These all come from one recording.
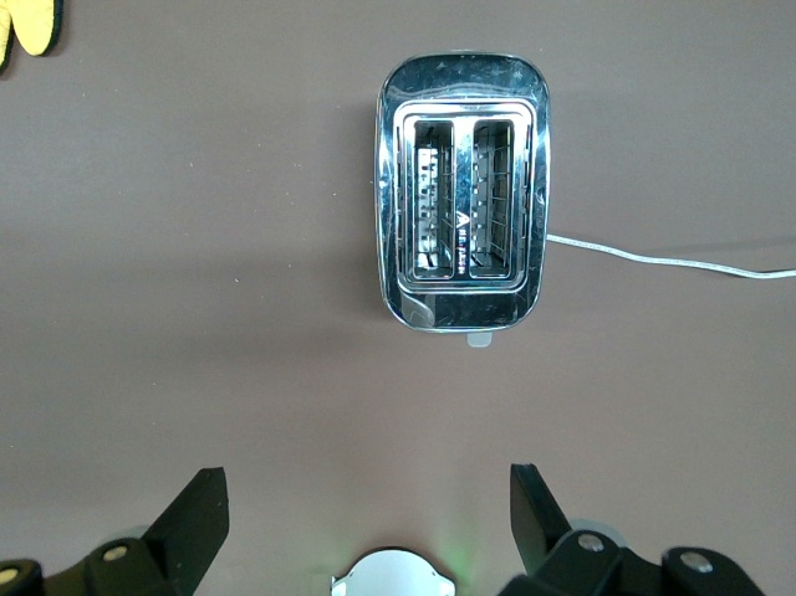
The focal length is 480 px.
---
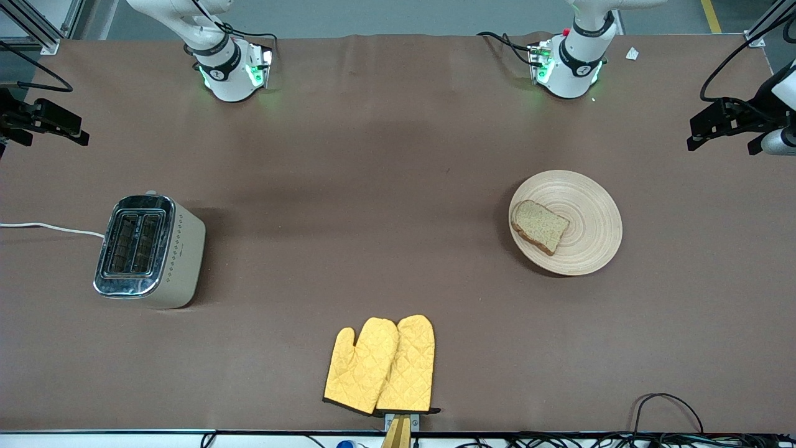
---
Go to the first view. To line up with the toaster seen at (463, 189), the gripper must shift right.
